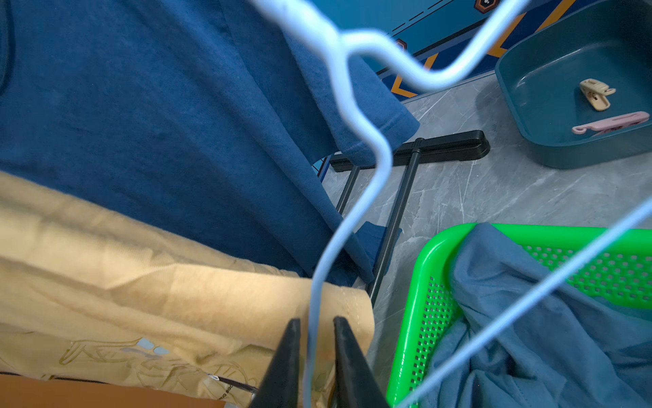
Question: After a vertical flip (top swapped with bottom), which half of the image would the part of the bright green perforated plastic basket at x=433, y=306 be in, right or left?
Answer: right

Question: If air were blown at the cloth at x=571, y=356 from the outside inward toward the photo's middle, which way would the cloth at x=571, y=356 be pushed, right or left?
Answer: left

